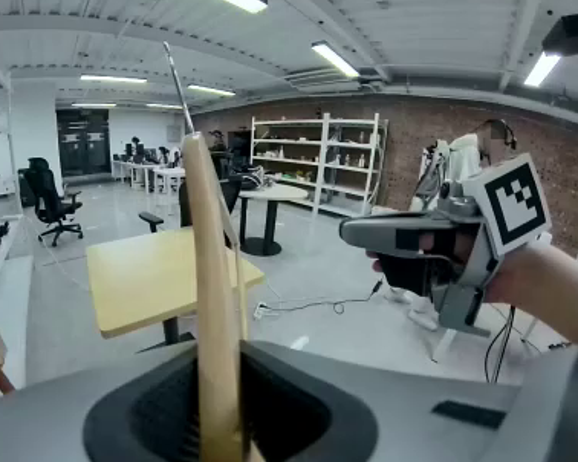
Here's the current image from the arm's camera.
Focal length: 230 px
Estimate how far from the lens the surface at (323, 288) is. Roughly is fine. around 2.4 m
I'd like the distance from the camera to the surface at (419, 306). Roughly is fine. around 2.1 m
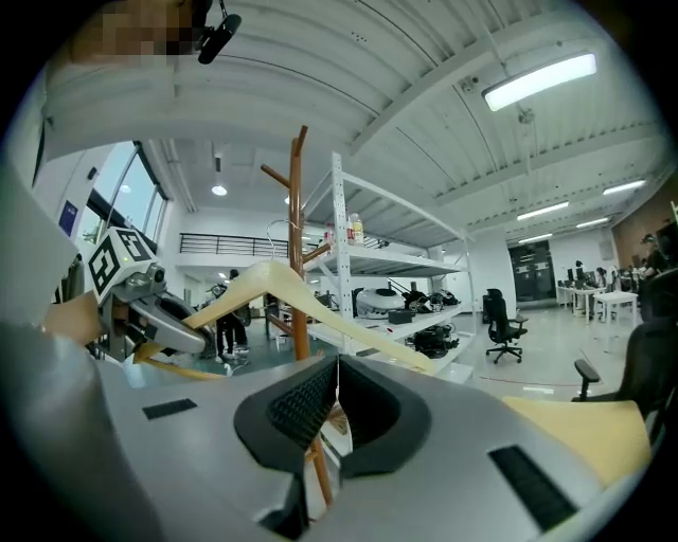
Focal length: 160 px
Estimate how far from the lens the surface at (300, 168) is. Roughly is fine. around 0.4 m
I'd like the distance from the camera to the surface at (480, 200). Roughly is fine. around 2.4 m
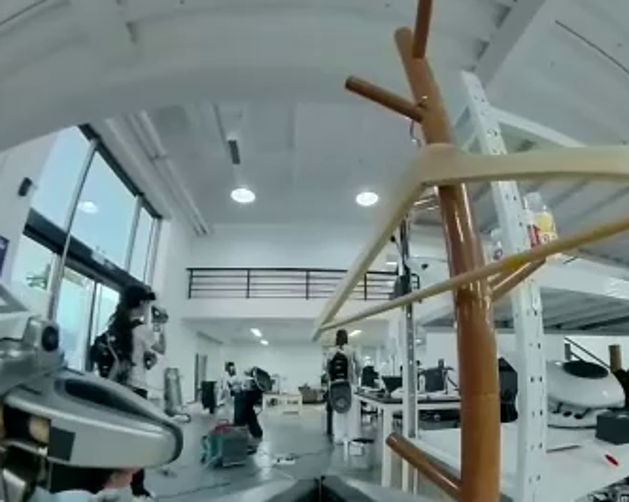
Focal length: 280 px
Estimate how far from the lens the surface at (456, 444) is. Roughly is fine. around 0.7 m
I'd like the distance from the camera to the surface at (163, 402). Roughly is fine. around 4.4 m
